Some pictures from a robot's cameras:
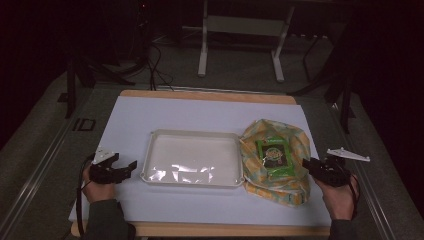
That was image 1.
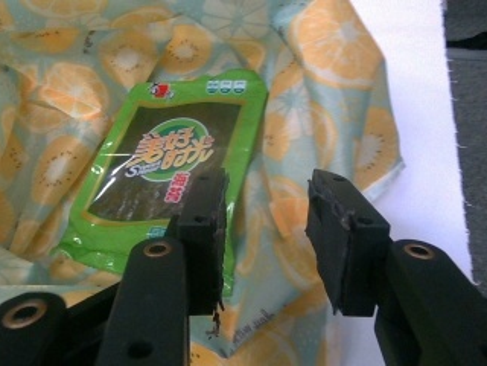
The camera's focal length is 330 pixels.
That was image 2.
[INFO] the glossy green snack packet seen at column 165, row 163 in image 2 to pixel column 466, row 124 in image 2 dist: 38 inches.
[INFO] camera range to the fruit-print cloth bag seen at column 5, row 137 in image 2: 7 inches.
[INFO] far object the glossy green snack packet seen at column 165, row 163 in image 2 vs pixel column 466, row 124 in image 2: Pixel column 466, row 124 in image 2.
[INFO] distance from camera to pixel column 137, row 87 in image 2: 10 inches.
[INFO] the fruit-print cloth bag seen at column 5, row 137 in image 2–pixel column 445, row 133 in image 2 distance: 11 inches.
